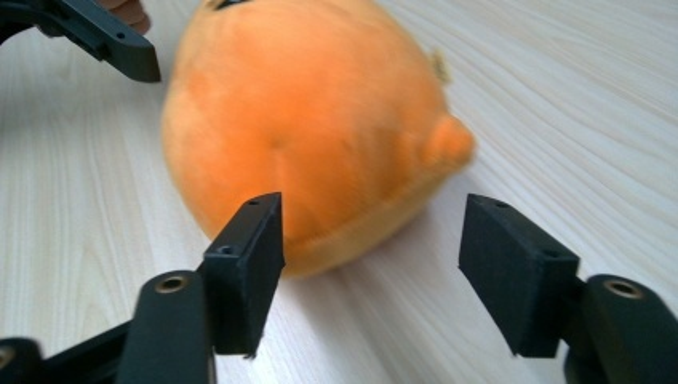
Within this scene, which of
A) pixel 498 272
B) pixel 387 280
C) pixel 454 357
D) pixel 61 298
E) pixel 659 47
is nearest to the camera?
pixel 498 272

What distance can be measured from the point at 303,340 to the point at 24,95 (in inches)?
14.29

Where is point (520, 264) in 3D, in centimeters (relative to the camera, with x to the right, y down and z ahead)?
(3.9, 1.6, 7.4)

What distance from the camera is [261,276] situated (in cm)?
7.8

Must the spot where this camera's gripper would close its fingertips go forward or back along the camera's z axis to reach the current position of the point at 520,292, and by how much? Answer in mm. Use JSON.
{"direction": "back", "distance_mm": 39}

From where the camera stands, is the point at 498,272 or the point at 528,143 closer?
the point at 498,272

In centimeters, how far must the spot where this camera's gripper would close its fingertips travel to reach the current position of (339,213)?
1.7

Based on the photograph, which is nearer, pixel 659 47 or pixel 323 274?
pixel 323 274

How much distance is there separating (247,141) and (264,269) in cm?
5.7

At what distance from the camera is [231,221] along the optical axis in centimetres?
8.2

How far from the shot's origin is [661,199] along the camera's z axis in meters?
0.17

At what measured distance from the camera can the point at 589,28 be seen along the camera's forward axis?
255 millimetres

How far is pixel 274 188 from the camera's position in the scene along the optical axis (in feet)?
0.35

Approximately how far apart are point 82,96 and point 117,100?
0.138ft

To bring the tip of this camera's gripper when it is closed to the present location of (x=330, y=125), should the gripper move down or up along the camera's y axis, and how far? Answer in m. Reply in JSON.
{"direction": "up", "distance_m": 0.029}

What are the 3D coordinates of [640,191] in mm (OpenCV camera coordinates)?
(155, 0, 178)

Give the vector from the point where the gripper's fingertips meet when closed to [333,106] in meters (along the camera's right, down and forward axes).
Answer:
(-0.011, -0.036, 0.008)

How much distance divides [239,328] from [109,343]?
0.02 m

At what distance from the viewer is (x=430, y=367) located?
14.8 centimetres

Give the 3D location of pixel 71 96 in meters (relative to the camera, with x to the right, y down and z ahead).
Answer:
(-0.243, -0.086, 0.313)

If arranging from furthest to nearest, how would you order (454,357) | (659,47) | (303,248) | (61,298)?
(659,47)
(61,298)
(454,357)
(303,248)

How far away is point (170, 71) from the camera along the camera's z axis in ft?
1.02

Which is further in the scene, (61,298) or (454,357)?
(61,298)

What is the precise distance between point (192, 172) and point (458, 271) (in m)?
0.13

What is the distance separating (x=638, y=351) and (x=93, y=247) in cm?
25.5

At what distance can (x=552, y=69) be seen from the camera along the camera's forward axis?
237 millimetres

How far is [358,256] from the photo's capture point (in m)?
0.18
